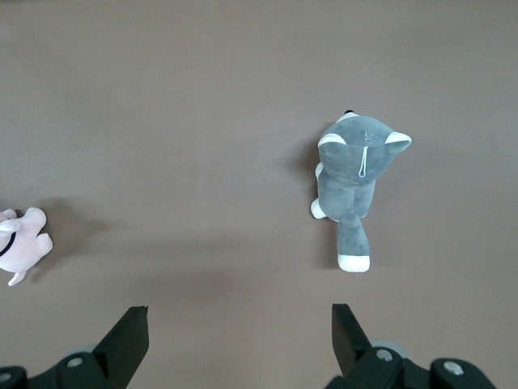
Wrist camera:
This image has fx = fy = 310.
L/R offset from the fingertips to the toy at pixel <358, 146> = right: 160 mm
the toy at pixel <358, 146> along-axis distance ahead of gripper = 315 mm
Cam view up-or-down from the tool axis for the toy at pixel <358, 146> = up
